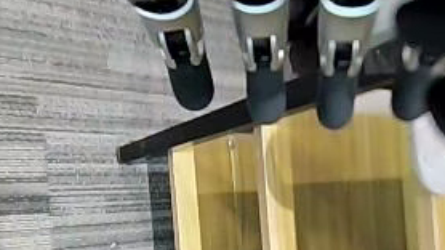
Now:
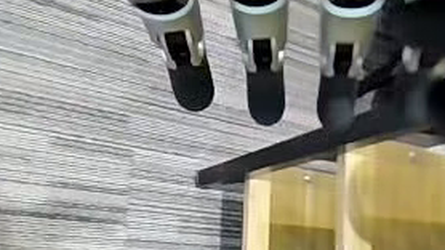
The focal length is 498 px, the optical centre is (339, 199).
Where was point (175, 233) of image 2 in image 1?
[103, 213]
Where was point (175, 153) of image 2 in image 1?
[92, 131]
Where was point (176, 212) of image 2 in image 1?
[102, 192]
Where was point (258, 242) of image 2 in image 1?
[188, 214]
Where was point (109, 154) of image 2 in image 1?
[20, 141]
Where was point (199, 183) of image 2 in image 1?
[122, 160]
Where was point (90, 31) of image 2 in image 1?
out of view
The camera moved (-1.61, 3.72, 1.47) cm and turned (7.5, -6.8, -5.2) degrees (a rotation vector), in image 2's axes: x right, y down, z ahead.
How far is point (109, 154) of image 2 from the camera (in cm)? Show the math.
In image 1: (20, 141)
Lens distortion: small
Corrected for the turn = (20, 141) rotated by (-7.5, 6.8, 5.2) degrees = (103, 184)
Shift in y = 184 - 154 = 30 px
Pixels from centre = 184 - 199 = -15 px
Depth = (focal length * move down - pixels from centre * move ahead) / shift = (498 * 3.72 - (-15) * 1.47) / 30 = (1852.56 - (-22.05)) / 30 = 1874.61 / 30 = 62.5 cm
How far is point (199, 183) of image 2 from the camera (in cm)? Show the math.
In image 1: (122, 160)
Lens distortion: small
Corrected for the turn = (122, 160) rotated by (-7.5, 6.8, 5.2) degrees = (191, 210)
Shift in y = 210 - 183 = 27 px
Pixels from centre = 210 - 199 = 11 px
Depth = (focal length * move down - pixels from centre * move ahead) / shift = (498 * 3.72 - 11 * 1.47) / 27 = (1852.56 - 16.17) / 27 = 1836.39 / 27 = 68.0 cm
